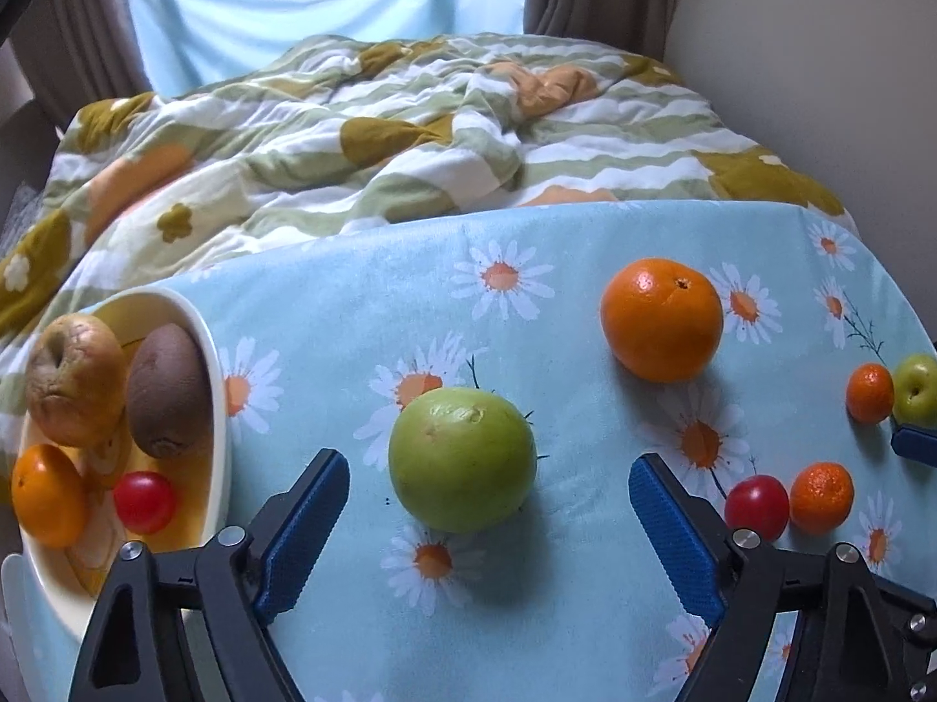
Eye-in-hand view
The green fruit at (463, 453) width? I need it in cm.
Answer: 4.9
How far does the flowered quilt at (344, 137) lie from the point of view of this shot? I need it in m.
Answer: 0.505
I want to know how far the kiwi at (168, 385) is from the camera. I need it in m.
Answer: 0.128
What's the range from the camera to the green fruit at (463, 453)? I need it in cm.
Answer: 11.8
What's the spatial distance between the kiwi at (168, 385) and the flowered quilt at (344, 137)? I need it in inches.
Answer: 20.0
